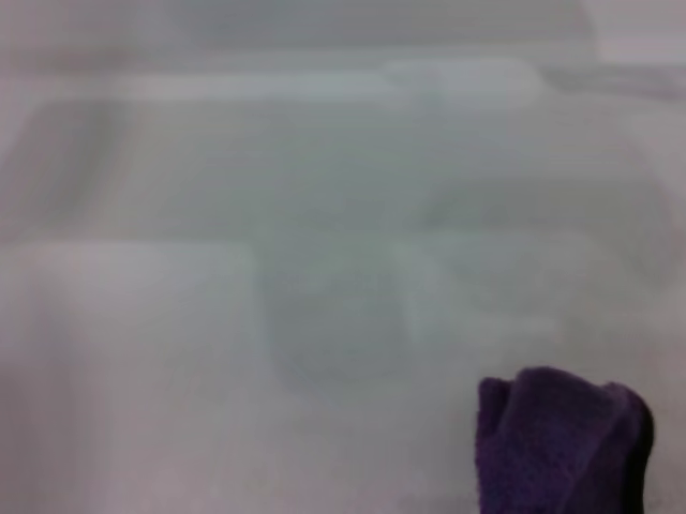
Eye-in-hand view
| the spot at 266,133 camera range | 28 centimetres |
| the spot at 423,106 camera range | 28 centimetres |
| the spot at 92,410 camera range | 22 centimetres |
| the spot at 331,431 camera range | 22 centimetres |
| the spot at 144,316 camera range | 24 centimetres |
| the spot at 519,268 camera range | 25 centimetres |
